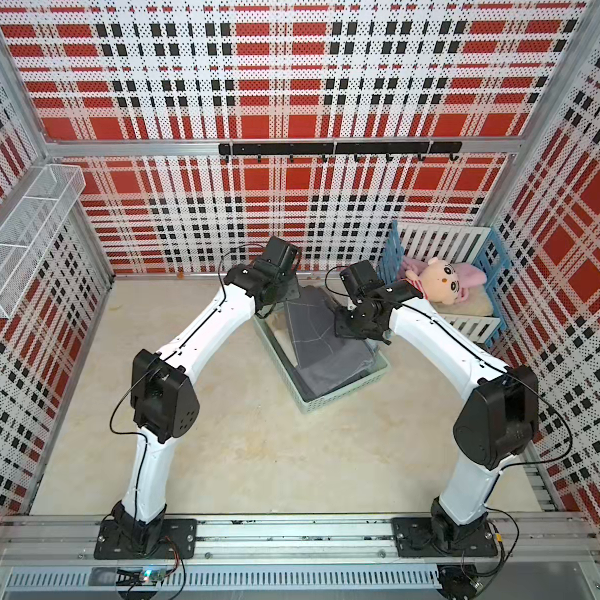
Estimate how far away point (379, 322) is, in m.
0.65
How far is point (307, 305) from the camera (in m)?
0.95
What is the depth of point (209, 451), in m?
0.87
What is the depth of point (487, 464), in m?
0.49
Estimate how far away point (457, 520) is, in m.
0.63
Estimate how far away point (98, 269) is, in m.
1.20
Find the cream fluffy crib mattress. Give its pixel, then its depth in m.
(479, 300), 1.052 m
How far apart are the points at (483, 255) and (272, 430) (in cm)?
83.2
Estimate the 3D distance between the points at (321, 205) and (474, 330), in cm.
55.9
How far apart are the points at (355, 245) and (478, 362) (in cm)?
76.7
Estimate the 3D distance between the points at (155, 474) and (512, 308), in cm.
98.4
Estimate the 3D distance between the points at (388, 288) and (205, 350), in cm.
33.1
